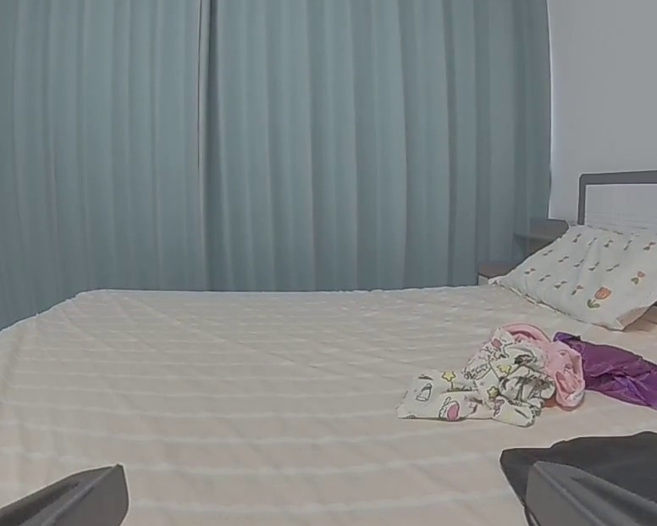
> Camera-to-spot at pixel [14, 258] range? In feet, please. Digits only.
6.4
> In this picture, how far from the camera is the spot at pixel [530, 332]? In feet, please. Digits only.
2.8
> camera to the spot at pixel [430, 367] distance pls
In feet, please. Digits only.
3.0
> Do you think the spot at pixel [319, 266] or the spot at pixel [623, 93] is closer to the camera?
spot at pixel [623, 93]
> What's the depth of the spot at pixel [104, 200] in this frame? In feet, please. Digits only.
6.3
